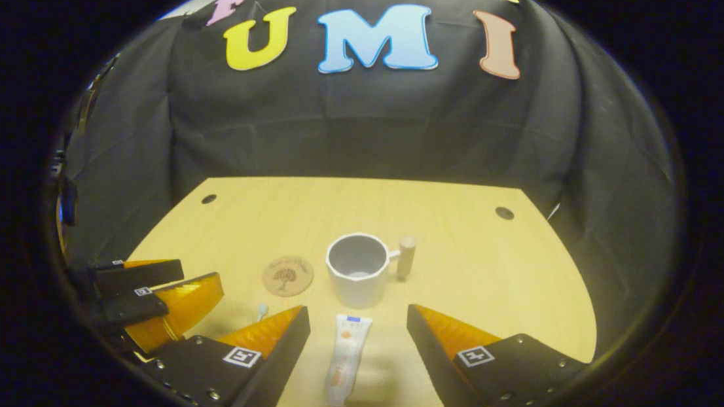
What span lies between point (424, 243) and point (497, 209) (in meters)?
0.270

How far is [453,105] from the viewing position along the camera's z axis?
0.526 metres

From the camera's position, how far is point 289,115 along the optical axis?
61.1 cm

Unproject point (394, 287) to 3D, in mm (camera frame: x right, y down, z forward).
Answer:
(52, 153, 312)

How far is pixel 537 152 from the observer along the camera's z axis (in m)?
0.538

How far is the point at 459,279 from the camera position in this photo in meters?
0.313

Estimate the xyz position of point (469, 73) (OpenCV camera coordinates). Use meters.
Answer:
(0.312, -0.439, 0.448)

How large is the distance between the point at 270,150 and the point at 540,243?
2.903 ft

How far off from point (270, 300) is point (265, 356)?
259mm

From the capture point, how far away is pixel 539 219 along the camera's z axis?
43.7 centimetres

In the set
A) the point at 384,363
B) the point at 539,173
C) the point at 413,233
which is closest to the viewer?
the point at 384,363

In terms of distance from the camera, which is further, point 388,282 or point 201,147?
point 201,147

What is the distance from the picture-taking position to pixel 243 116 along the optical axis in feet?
2.008

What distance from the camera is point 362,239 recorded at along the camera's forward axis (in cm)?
28.0

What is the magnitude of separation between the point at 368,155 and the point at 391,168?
90mm

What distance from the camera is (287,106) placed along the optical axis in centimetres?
59.5

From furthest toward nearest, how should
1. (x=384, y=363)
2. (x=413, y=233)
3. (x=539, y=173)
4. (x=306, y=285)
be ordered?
(x=539, y=173) > (x=413, y=233) > (x=306, y=285) > (x=384, y=363)

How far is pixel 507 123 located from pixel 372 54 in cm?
49.1

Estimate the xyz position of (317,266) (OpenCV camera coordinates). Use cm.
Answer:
(-7.9, 12.5, 34.9)

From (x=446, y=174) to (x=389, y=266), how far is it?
1.528 ft

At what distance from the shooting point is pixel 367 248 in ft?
0.940

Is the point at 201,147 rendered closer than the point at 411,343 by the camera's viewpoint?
No

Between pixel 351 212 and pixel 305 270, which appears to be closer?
pixel 305 270
